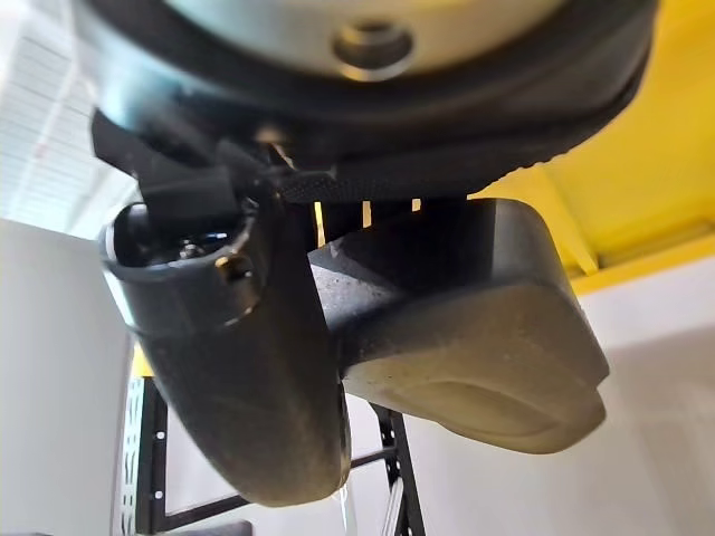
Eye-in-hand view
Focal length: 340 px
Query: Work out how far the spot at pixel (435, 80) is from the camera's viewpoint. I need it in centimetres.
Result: roughly 5.0 centimetres
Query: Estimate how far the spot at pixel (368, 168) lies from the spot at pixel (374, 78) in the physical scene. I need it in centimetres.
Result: roughly 1.5 centimetres
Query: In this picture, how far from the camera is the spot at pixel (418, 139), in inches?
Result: roughly 2.2 inches
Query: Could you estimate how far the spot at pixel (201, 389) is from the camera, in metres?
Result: roughly 0.067 metres
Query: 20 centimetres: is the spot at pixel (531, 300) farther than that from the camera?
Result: no
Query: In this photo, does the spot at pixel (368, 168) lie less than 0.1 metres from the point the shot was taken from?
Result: yes
